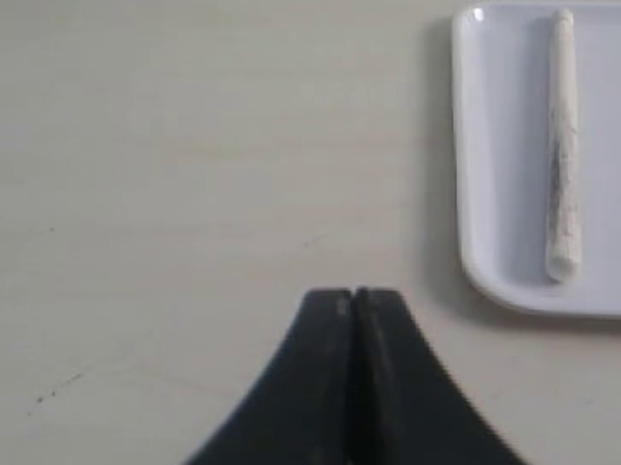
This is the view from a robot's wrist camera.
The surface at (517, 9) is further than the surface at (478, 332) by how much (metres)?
0.180
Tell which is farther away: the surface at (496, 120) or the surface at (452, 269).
surface at (496, 120)
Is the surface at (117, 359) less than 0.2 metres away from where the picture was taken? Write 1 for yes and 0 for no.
0
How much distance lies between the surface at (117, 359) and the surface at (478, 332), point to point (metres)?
0.146
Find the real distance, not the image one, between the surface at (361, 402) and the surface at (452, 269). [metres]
0.282
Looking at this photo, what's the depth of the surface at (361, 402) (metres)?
0.099
